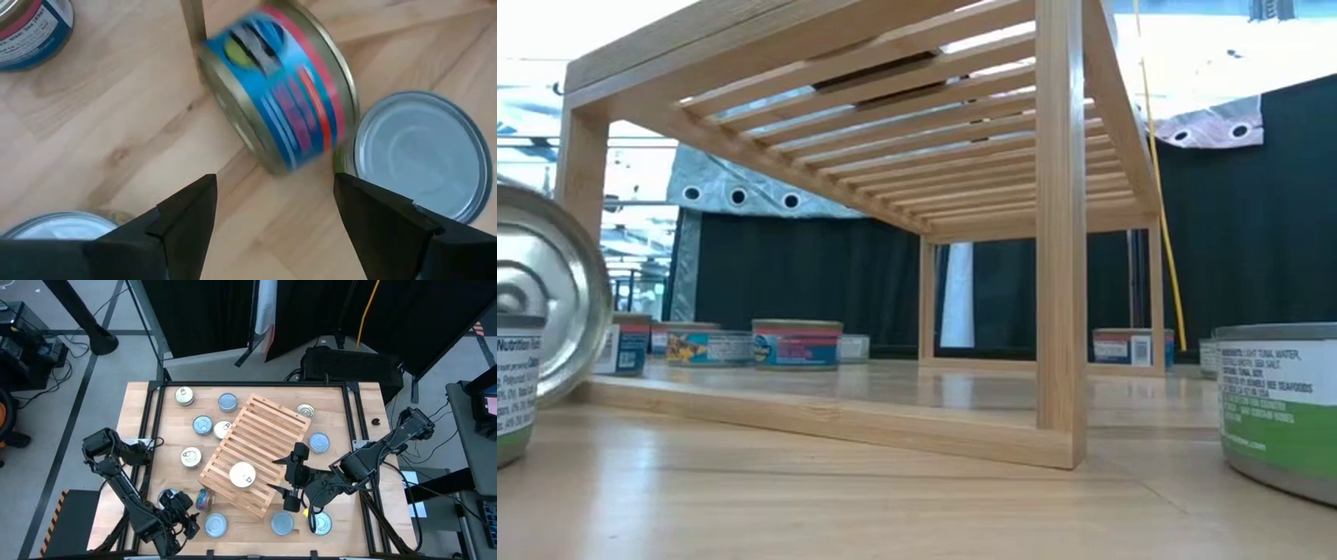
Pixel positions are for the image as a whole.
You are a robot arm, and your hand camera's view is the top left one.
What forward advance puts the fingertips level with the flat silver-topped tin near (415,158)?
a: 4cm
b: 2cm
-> a: 4cm
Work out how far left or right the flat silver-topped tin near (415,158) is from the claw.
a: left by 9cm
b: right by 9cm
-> b: right by 9cm
